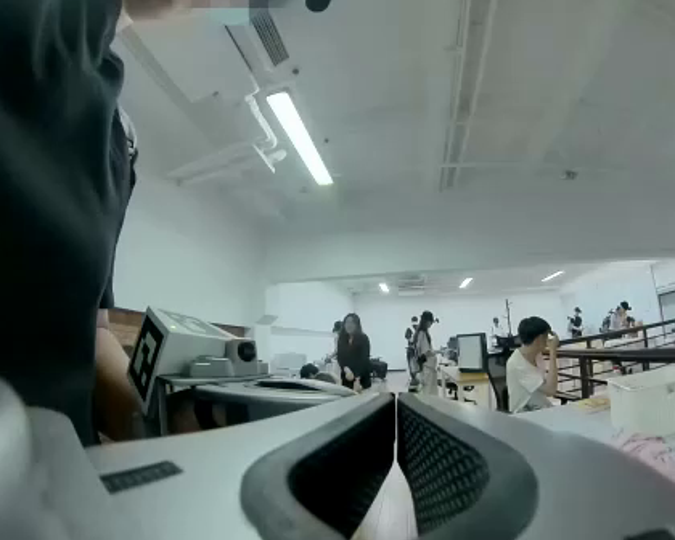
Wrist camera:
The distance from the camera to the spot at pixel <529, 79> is 1.5 metres.
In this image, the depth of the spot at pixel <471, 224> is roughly 3.2 metres.
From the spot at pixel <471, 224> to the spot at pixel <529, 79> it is 2.1 metres.
